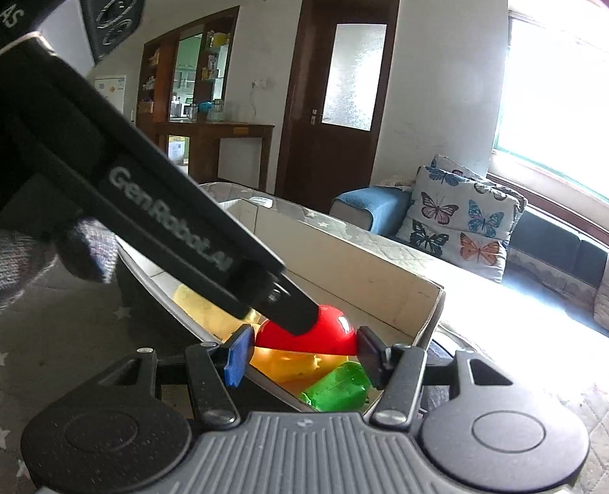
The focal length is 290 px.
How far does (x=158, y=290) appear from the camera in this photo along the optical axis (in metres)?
0.188

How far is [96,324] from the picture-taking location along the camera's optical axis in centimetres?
22.7

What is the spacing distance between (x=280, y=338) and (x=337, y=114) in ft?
8.355

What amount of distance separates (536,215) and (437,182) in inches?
26.49

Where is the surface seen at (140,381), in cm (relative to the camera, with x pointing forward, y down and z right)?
(6.4, 3.6, -4.5)

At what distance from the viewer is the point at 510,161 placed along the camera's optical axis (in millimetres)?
1841

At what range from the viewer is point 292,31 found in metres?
2.017

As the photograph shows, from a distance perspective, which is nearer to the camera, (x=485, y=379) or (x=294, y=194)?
(x=485, y=379)

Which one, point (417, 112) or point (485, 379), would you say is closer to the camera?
point (485, 379)

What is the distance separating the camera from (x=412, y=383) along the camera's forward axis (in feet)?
0.226

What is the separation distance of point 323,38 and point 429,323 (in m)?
2.706

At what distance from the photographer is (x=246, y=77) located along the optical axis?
2.405m

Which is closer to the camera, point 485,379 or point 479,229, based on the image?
point 485,379

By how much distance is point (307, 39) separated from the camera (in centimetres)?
201.8

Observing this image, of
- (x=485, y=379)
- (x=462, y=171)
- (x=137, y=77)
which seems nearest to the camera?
(x=485, y=379)

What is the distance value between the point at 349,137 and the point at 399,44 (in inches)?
34.68

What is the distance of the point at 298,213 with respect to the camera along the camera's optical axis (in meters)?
0.592

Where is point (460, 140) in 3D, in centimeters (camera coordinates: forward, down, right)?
(159.5, -69.6, 99.7)

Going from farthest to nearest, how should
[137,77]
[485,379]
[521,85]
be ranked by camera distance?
[137,77], [521,85], [485,379]

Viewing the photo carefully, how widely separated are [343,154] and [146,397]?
2396mm

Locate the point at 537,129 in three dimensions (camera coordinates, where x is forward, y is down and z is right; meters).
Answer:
(1.724, -1.038, 1.978)

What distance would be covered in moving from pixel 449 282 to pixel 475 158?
157.1 centimetres

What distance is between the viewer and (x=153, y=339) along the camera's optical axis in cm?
23.1
